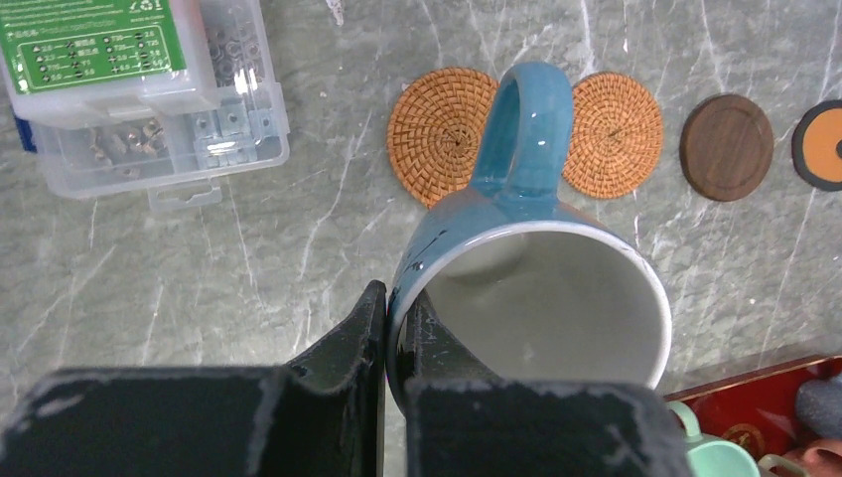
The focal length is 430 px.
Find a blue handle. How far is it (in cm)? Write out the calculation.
Position in the image: (524, 144)
Edge pixels: (510, 196), (546, 63)
Apparent size = √((546 − 510)² + (196 − 63)²) = 138 px
Physical size ≈ 3.8 cm
Distance = focal length × physical size ÷ apparent size = 430 × 3.8 ÷ 138 = 11.8 cm
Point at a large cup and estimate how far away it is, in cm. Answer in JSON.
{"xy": [548, 297], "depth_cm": 17.4}
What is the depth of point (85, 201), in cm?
28.3
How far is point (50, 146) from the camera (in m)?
0.237
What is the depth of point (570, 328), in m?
0.160
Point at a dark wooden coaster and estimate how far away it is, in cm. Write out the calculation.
Position in the image: (726, 149)
Edge pixels: (726, 94), (726, 201)
Apparent size = 201 − 94 = 107 px
Physical size ≈ 8.9 cm
Distance = focal length × physical size ÷ apparent size = 430 × 8.9 ÷ 107 = 35.8 cm
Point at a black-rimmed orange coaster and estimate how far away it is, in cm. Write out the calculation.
Position in the image: (816, 136)
Edge pixels: (817, 105), (817, 187)
Apparent size = 187 − 105 = 82 px
Physical size ≈ 7.3 cm
Distance = focal length × physical size ÷ apparent size = 430 × 7.3 ÷ 82 = 38.3 cm
